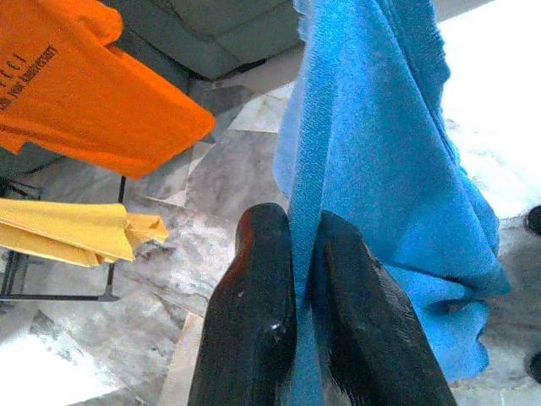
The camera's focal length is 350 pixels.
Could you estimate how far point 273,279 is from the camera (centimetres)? 6.5 cm
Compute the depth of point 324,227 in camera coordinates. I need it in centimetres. 7.9 cm
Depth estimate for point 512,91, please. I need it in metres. 0.749 m
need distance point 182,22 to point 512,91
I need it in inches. 32.9 in
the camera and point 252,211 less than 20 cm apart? Yes
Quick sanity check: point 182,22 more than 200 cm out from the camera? No
